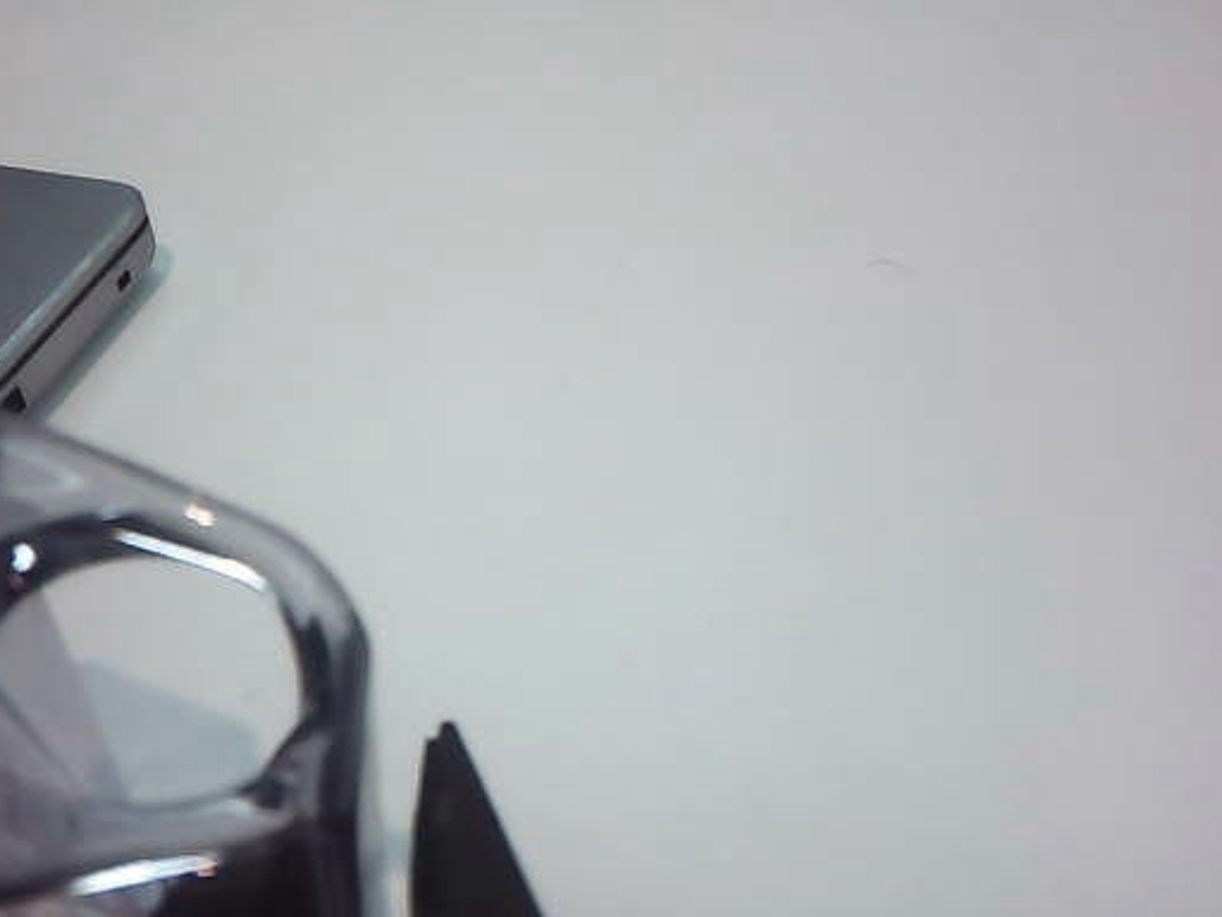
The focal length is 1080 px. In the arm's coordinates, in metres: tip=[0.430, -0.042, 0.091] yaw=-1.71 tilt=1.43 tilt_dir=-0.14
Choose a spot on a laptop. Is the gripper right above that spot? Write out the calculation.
Laptop: at (17, 261)
Going straight down, the gripper lands: below the picture
Gap right in the picture ≈ -0.097 m
Gap up in the picture ≈ 0.142 m
Picture right, in the arm's axes = (cos(yaw), sin(yaw)) = (cos(-1.71), sin(-1.71)) = (-0.139, -0.990)
Picture up, in the arm's axes = (-sin(yaw), cos(yaw)) = (0.990, -0.139)
Move = gap right × picture right + gap up × picture up = -0.097 × (-0.139, -0.990) + 0.142 × (0.990, -0.139) = (0.154, 0.076) m
Target = tip + move = (0.430, -0.042) + (0.154, 0.076) = (0.584, 0.034) m
Distance to move = √(0.154² + 0.076²) = 0.172 m
Lined up (within 0.02 m)? 0.172 ≥ 0.02, so no
